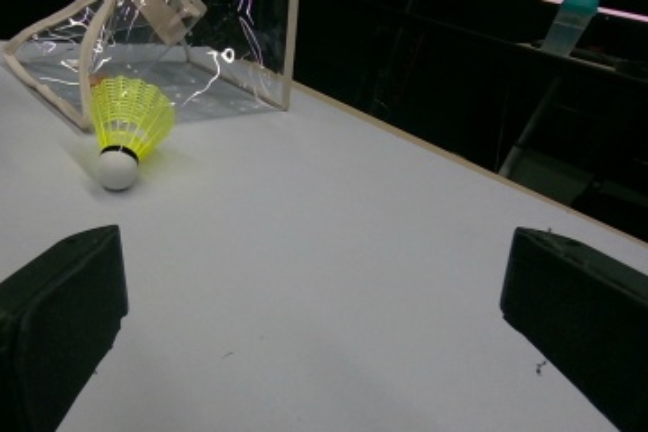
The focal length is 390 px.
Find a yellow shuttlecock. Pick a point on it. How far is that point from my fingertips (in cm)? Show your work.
Where the fingertips would meet: pixel (311, 238), depth ≈ 11.2 cm
Yellow shuttlecock: pixel (134, 112), depth ≈ 28.8 cm
Forward = object depth − fingertip depth = 28.8 − 11.2 = 17.6 cm
Right of the fingertips ≈ -11.7 cm
Down from the fingertips ≈ -8.3 cm
Distance = √(forward² + right² + down²) = √(17.6² + (-11.7)² + (-8.3)²) = 22.7 cm
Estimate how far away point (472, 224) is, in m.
0.336
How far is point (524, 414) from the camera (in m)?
0.183
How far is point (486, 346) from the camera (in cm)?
21.5
